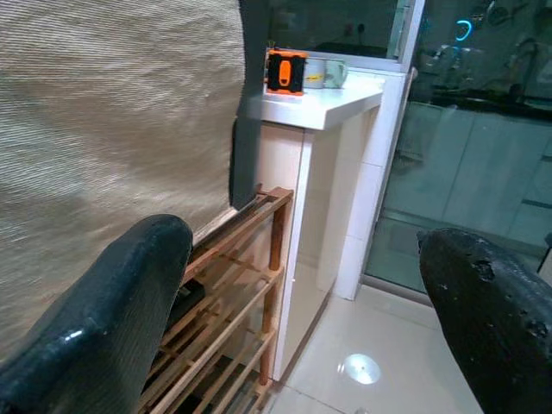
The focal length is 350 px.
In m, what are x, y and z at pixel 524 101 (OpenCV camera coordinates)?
(0.781, -0.317, 1.066)

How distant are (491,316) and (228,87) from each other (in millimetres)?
370

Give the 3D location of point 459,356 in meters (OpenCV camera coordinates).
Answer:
(0.044, 0.037, 0.082)

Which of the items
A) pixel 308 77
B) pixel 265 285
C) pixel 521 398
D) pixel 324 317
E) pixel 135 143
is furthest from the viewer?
pixel 324 317

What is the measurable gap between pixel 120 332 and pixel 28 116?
221 millimetres

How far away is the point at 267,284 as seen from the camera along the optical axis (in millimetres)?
729

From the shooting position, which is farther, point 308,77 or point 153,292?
point 308,77

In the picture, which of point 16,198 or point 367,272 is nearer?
point 16,198

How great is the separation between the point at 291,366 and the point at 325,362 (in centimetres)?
10.1

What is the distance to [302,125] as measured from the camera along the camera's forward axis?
2.009 feet

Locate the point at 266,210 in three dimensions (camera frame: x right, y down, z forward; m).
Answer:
(-0.012, 0.011, 0.591)

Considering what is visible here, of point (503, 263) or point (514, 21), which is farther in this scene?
point (514, 21)

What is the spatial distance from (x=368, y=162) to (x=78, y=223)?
908 mm

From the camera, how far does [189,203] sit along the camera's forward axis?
395mm

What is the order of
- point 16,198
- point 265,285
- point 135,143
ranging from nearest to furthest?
point 16,198 → point 135,143 → point 265,285

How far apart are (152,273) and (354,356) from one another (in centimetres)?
109.1

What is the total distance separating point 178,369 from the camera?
52.1 centimetres

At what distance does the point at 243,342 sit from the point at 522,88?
3.629 ft

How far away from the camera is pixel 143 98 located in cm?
29.1

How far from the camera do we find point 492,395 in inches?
2.79

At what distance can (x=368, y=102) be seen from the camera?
0.88m

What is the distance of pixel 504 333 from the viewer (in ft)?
0.22

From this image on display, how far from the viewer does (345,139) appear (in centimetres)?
83.8
